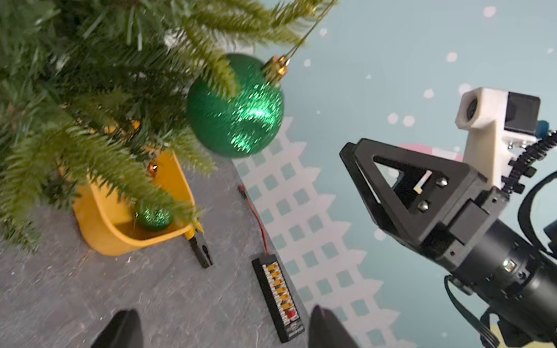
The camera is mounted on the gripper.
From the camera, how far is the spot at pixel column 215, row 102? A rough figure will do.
Somewhere near 181 millimetres.

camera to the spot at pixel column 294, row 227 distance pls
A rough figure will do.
Somewhere near 799 millimetres.

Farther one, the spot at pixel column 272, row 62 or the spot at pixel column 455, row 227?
The spot at pixel column 455, row 227 is farther.

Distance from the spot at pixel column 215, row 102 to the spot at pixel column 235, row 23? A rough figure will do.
Around 41 millimetres.

